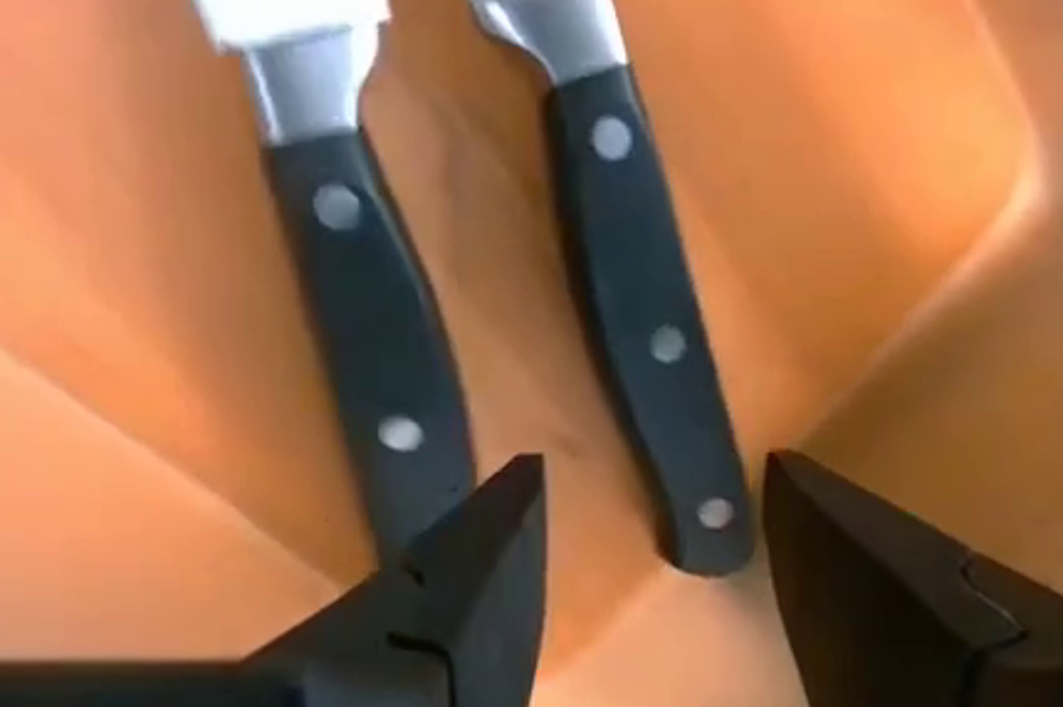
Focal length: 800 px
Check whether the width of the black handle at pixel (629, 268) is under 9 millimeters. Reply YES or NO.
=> NO
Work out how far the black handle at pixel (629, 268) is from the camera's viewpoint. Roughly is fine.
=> 14 centimeters.
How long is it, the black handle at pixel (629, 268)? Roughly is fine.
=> It measures roughly 10 centimeters.
